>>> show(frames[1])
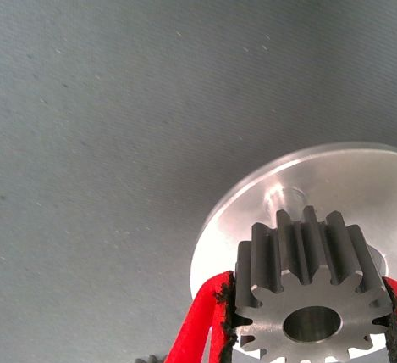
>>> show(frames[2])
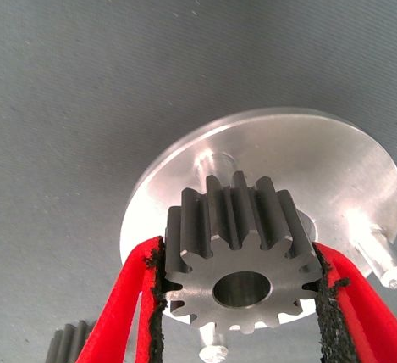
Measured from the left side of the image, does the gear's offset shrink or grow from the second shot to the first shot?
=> Grow.
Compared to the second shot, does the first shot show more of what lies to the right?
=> No.
